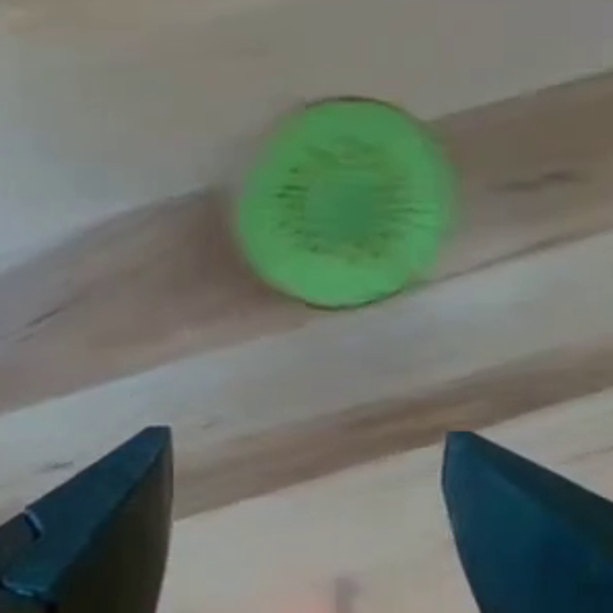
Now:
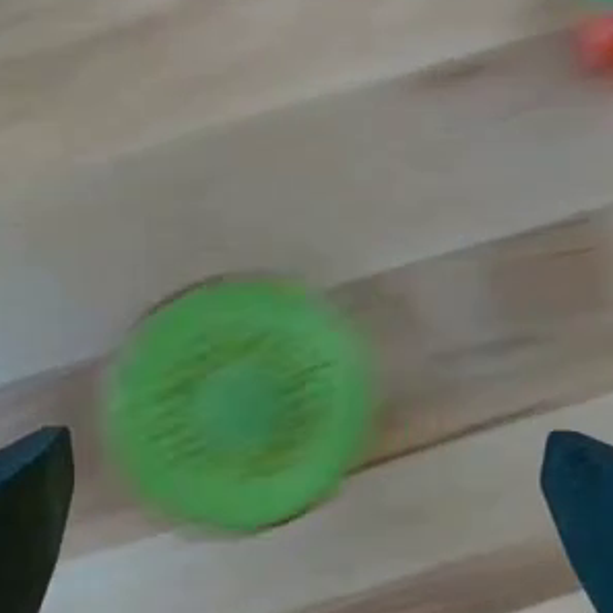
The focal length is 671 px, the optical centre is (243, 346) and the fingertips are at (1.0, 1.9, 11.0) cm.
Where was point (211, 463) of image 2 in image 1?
[323, 249]
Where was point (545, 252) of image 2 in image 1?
[595, 97]
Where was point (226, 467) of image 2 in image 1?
[334, 253]
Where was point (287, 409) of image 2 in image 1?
[384, 212]
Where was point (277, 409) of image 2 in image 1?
[376, 210]
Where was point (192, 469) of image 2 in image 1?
[309, 253]
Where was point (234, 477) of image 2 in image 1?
[340, 263]
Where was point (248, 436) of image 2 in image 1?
[353, 228]
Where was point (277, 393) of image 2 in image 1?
[377, 197]
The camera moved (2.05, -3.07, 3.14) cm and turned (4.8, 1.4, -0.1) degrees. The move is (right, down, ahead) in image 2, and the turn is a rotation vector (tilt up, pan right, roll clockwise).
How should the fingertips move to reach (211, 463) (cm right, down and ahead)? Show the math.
In image 1: (323, 249)
Lens distortion: small
With the camera's turn undone = (323, 249) rotated by (-4.8, -1.4, 0.1) degrees = (306, 306)
Shift in y = 306 - 463 = -157 px
Pixels from centre = 306 - 346 = -40 px
Depth = (focal length * move down - pixels from centre * move ahead) / shift = (671 * (-3.07) - (-40) * 3.14) / (-157) = (-2059.97 - (-125.6)) / (-157) = -1934.37 / (-157) = 12.3 cm
Right of the camera = (x - centre x) * depth / focal length = (211 - 243) * 12.3 / 671 = -0.6 cm
Down from the camera = (y - centre y) * depth / focal length = (463 - 346) * 12.3 / 671 = 2.1 cm
Offset = (right, down, depth) - fingertips = (-0.6, 2.1, 12.3) - (1.0, 1.9, 11.0) = (-1.6, 0.2, 1.3) cm
Would the fingertips close on that exact spot? maybe
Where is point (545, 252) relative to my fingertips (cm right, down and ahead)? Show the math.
In image 1: (595, 97)
Lens distortion: small
With the camera's turn undone = (595, 97) rotated by (-4.8, -1.4, 0.1) degrees = (566, 162)
Shift in y = 162 - 252 = -90 px
Pixels from centre = 162 - 346 = -184 px
Depth = (focal length * move down - pixels from centre * move ahead) / shift = (671 * (-3.07) - (-184) * 3.14) / (-90) = (-2059.97 - (-577.76)) / (-90) = -1482.21 / (-90) = 16.5 cm
Right of the camera = (x - centre x) * depth / focal length = (545 - 243) * 16.5 / 671 = 7.4 cm
Down from the camera = (y - centre y) * depth / focal length = (252 - 346) * 16.5 / 671 = -2.3 cm
Offset = (right, down, depth) - fingertips = (7.4, -2.3, 16.5) - (1.0, 1.9, 11.0) = (6.4, -4.2, 5.5) cm
Would the fingertips close on that exact spot? no
